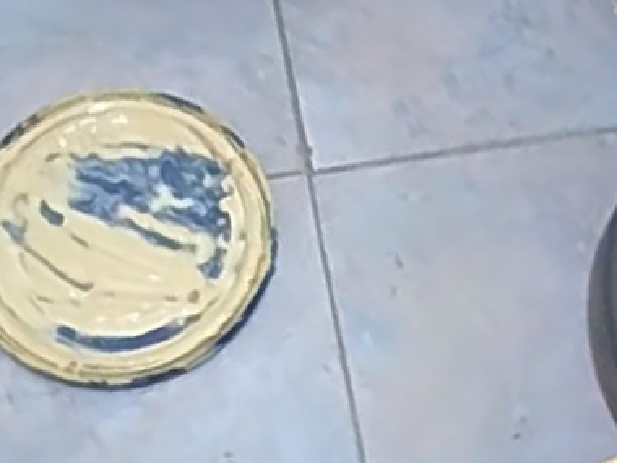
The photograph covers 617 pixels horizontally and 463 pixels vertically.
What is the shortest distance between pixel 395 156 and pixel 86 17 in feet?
0.724

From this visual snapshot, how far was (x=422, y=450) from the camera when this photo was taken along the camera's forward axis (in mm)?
638

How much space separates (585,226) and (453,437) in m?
0.149

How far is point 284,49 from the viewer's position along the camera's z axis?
735mm

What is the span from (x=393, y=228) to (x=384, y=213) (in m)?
0.011

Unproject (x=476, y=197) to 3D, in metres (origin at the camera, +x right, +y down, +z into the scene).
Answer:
(0.100, -0.021, 0.695)

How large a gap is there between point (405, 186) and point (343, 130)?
53mm

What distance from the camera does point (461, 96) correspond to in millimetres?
724

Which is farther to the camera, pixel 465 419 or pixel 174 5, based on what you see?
pixel 174 5

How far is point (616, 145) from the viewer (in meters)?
0.709

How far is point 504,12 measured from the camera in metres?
0.749

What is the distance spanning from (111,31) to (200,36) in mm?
58

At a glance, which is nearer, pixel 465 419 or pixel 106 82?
pixel 465 419

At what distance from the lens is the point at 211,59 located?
0.734 m

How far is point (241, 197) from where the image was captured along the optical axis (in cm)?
68.2

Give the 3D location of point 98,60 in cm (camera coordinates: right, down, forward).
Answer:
(-13.3, -10.8, 72.2)

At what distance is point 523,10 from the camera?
2.458ft

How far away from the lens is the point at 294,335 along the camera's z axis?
2.151 ft

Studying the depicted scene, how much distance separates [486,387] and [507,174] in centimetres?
13.1

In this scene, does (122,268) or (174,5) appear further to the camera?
(174,5)

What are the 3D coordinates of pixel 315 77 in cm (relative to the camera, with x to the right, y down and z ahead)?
(0.5, -9.8, 72.9)
